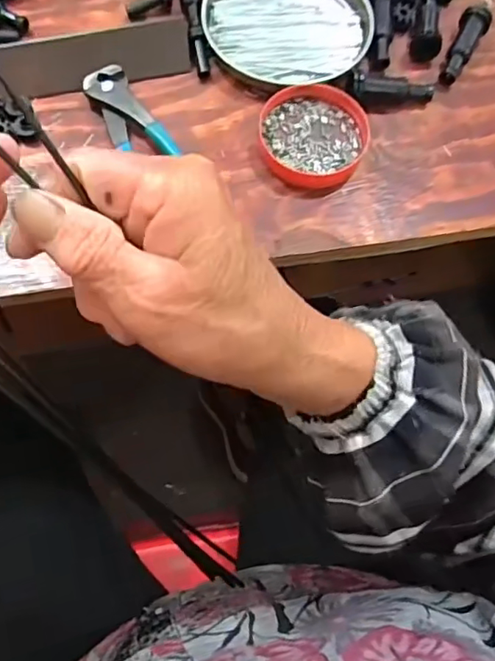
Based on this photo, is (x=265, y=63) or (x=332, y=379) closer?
(x=332, y=379)

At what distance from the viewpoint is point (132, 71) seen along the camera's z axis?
0.45m

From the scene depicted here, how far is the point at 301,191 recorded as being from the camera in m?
0.43

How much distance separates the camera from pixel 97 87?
1.417 ft

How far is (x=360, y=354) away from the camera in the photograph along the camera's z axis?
0.23 m

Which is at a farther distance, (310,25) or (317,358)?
(310,25)

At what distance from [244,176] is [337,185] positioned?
0.228ft

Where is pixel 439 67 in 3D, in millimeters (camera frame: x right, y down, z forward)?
(158, -217, 487)

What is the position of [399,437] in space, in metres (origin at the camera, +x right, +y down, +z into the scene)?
(0.061, 0.043, 0.233)

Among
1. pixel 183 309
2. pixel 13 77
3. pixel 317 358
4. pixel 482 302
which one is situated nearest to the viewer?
pixel 183 309

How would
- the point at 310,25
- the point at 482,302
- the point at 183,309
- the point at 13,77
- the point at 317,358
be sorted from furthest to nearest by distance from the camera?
the point at 482,302
the point at 310,25
the point at 13,77
the point at 317,358
the point at 183,309

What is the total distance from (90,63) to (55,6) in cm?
8.0

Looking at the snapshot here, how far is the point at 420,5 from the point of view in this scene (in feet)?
1.66

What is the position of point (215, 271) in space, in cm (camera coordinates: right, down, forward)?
(-1.1, -2.0, 19.4)

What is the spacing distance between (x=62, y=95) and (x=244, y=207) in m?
0.17

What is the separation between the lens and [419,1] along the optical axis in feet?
1.66

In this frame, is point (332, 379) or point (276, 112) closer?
point (332, 379)

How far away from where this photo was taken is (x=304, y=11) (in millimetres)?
494

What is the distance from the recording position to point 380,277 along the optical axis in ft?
4.33

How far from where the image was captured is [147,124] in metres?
0.42

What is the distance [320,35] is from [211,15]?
9.2cm

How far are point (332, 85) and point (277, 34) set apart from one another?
0.07 metres

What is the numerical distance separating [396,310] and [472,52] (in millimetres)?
347
